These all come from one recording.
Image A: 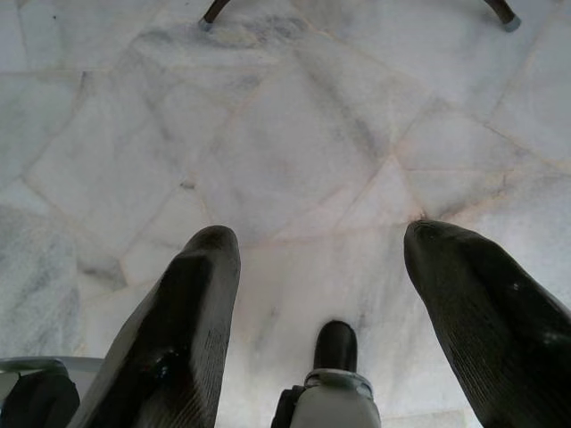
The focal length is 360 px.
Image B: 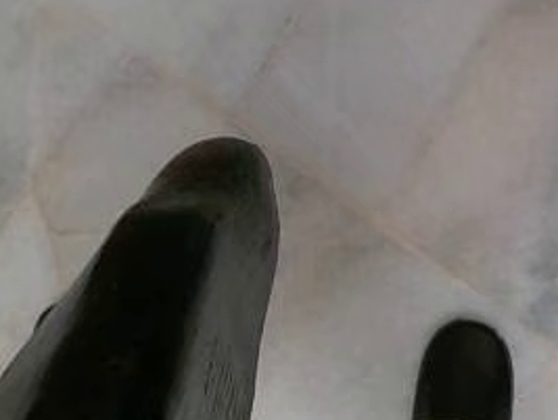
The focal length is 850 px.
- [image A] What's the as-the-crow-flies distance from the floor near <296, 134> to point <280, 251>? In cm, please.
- 23 cm
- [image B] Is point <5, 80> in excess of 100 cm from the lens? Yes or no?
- No
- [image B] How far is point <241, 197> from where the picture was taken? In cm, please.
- 9 cm
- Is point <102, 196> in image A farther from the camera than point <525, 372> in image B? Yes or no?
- Yes
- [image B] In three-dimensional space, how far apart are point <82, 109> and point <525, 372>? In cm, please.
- 41 cm
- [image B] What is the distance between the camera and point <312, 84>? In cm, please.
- 68 cm
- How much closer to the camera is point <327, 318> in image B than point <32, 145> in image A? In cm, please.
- 16 cm
